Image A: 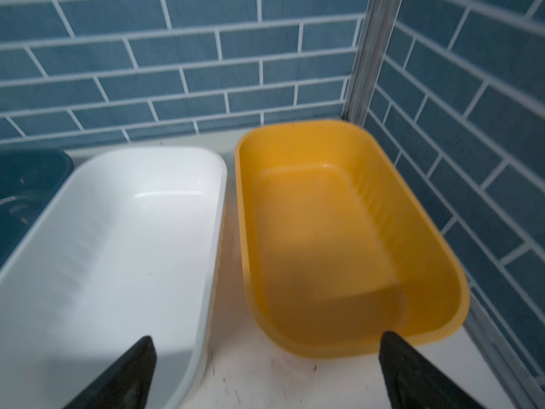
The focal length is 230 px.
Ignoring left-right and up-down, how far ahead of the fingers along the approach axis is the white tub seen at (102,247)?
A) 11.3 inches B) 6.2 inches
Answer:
B
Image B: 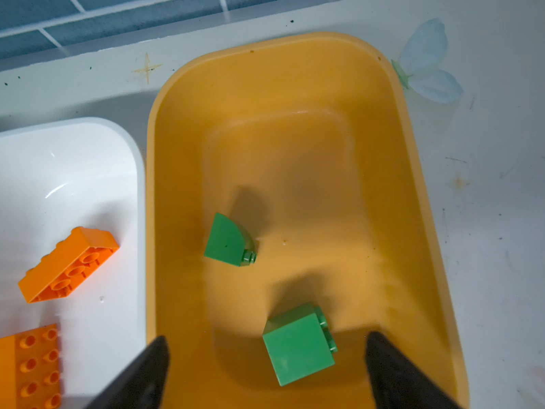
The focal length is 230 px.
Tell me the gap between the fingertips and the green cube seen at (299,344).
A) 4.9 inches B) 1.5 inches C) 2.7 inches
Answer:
C
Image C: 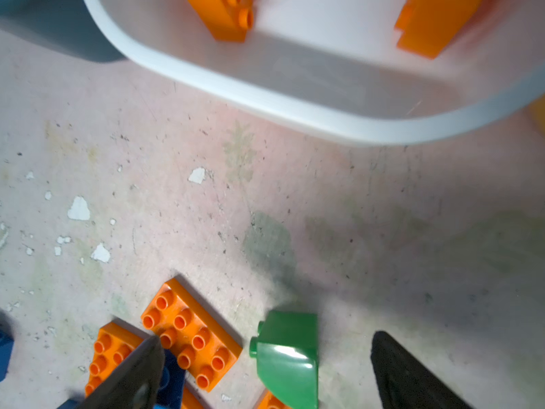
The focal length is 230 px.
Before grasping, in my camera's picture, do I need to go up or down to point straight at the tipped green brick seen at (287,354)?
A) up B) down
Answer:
B
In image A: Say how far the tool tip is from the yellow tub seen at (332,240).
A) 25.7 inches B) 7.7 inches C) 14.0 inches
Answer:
B
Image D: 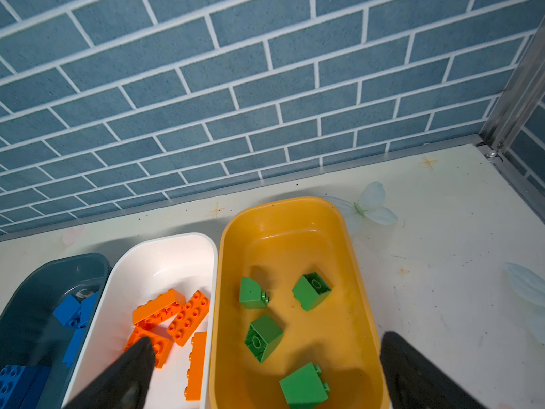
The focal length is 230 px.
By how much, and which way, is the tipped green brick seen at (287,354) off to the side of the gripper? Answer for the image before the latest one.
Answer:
0.5 inches right.
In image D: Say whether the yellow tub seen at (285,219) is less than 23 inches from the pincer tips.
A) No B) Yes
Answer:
B
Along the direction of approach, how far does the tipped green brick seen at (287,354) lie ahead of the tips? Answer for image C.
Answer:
0.3 inches.
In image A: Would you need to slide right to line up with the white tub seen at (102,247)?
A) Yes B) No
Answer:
B
